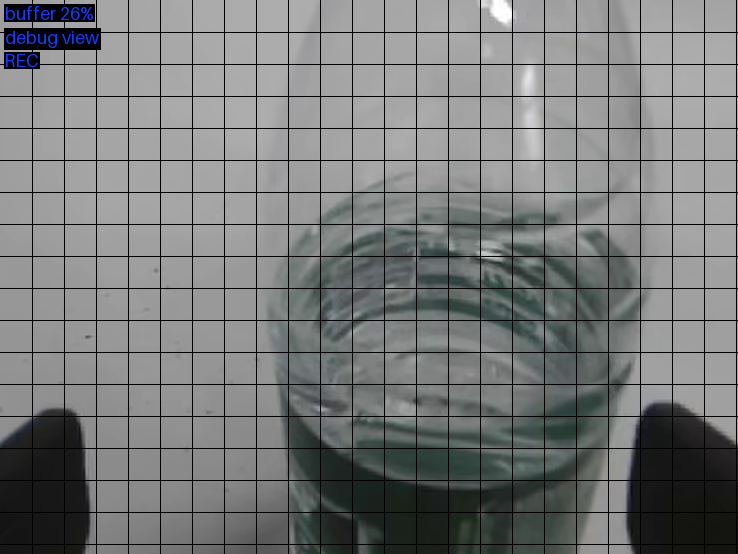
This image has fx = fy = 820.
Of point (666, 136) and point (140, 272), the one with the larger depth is point (666, 136).
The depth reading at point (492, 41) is 39.3 cm.
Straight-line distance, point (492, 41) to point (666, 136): 10.2 cm.
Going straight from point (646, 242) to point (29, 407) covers 20.2 cm.
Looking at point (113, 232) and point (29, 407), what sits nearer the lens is point (29, 407).
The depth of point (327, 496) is 13.8 cm.
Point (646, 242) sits 28.3 cm from the camera.
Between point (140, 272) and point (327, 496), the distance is 16.0 cm.
